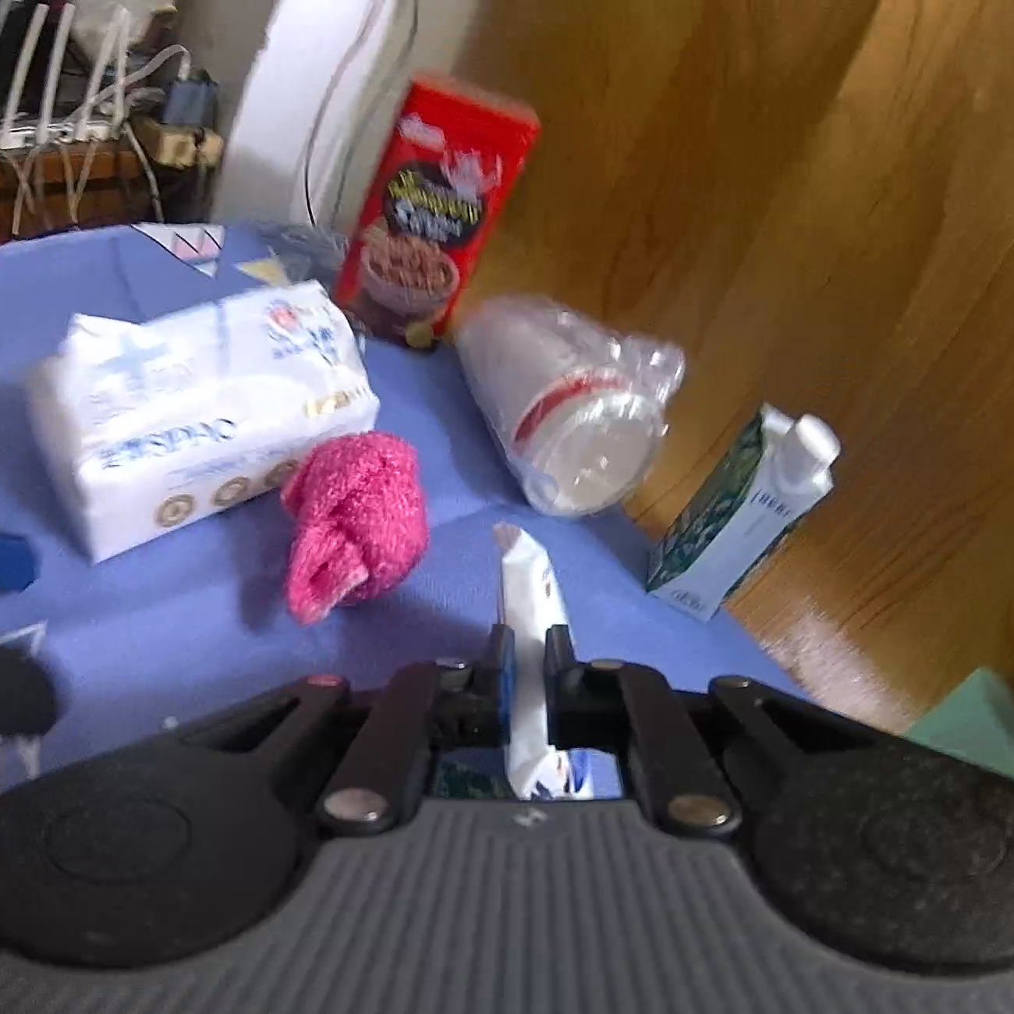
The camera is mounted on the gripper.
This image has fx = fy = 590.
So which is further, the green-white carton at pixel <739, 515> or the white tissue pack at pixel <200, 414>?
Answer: The green-white carton
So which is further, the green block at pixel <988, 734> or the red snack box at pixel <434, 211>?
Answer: The red snack box
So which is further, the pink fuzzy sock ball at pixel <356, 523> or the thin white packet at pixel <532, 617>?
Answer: The pink fuzzy sock ball
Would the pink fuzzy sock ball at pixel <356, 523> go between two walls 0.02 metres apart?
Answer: No
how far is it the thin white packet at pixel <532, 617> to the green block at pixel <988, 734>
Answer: Approximately 275 millimetres
